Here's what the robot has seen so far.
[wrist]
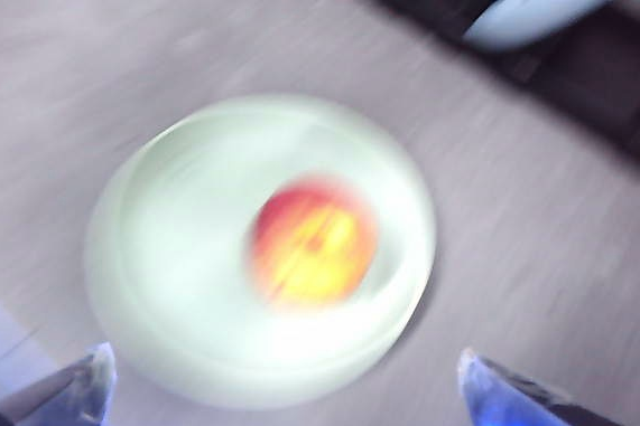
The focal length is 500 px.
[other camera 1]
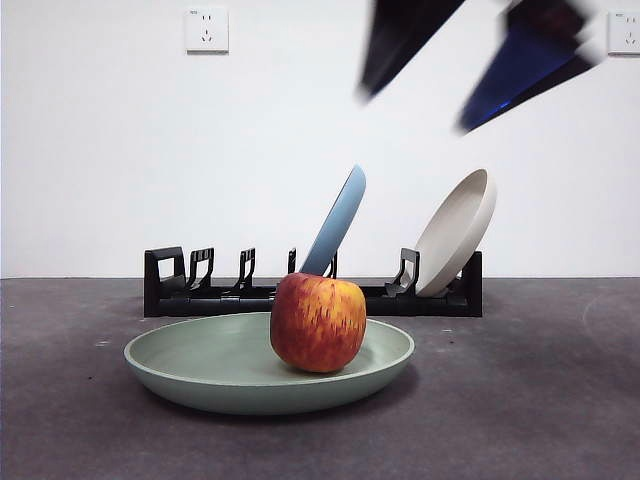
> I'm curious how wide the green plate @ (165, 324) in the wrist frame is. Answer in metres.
0.23
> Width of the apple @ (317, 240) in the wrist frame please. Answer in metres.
0.06
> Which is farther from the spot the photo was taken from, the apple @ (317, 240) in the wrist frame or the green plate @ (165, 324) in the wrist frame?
green plate
